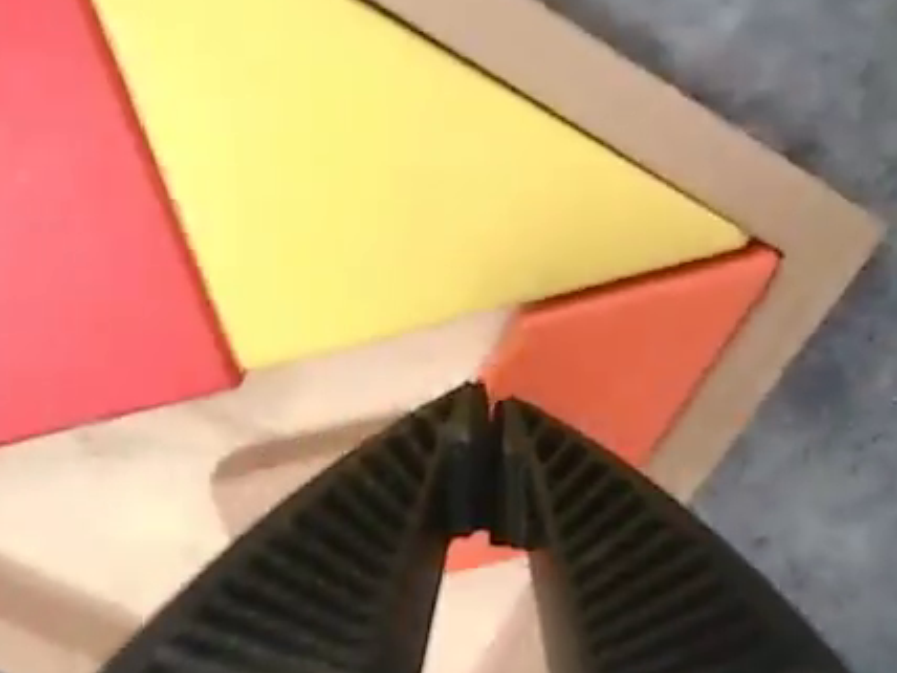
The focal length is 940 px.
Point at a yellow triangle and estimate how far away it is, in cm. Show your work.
Location: (365, 191)
Endpoints: (217, 310), (392, 19)
Apparent span = √((392 − 217)² + (310 − 19)²) = 340 px
Physical span ≈ 4.3 cm
Distance = focal length × physical span / apparent span = 940 × 4.3 / 340 = 11.9 cm
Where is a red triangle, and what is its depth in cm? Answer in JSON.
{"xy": [38, 298], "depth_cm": 11.8}
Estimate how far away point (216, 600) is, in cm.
8.5
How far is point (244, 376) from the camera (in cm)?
13.0
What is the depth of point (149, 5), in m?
0.109
